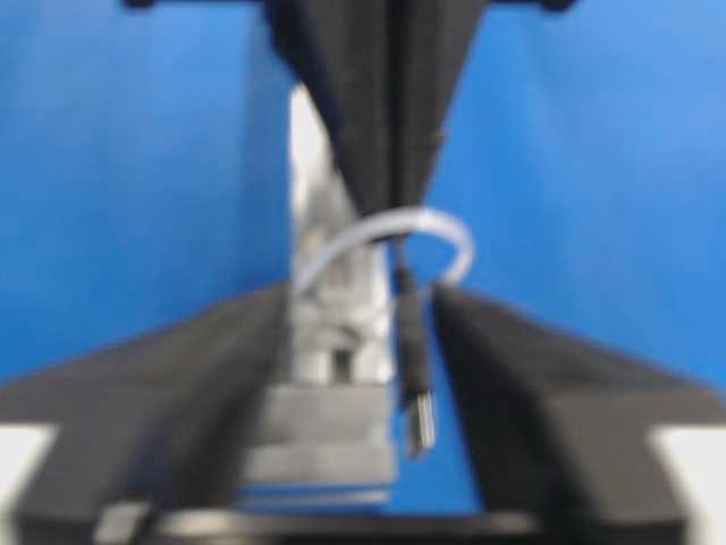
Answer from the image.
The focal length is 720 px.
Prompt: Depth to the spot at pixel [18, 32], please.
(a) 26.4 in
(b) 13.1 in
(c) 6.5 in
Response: (b) 13.1 in

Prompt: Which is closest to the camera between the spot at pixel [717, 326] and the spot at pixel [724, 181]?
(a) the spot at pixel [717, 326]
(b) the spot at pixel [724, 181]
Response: (a) the spot at pixel [717, 326]

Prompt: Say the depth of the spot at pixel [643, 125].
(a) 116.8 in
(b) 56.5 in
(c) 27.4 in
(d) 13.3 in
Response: (d) 13.3 in

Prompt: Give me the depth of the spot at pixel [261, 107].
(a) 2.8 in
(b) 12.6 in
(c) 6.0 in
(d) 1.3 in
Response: (b) 12.6 in

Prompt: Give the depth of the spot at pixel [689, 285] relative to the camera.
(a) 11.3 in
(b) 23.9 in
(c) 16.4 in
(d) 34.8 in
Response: (a) 11.3 in

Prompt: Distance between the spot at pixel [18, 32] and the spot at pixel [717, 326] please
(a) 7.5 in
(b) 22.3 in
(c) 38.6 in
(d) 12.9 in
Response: (d) 12.9 in

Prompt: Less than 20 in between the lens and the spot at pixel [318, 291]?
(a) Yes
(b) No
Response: (a) Yes

